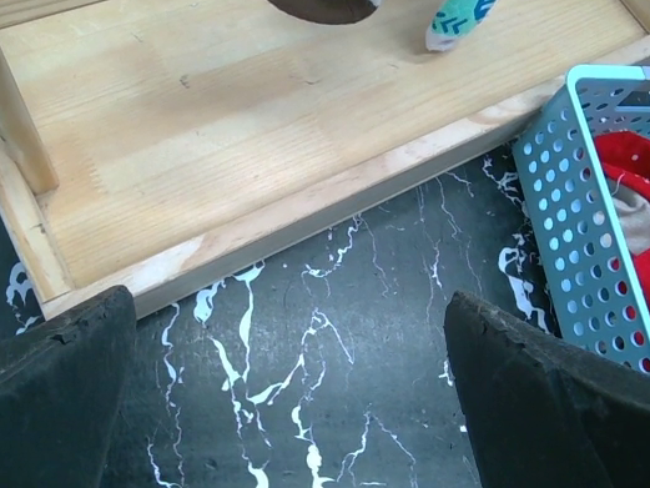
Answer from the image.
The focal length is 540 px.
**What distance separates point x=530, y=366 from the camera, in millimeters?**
Somewhere near 98 mm.

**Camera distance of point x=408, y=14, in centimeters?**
Roughly 44.3 cm from the viewpoint.

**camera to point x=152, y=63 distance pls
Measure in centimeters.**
I'd say 36.8 cm.

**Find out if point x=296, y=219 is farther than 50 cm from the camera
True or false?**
false

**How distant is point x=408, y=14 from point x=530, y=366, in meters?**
Around 0.406 m.

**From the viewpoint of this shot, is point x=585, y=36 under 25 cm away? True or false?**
false

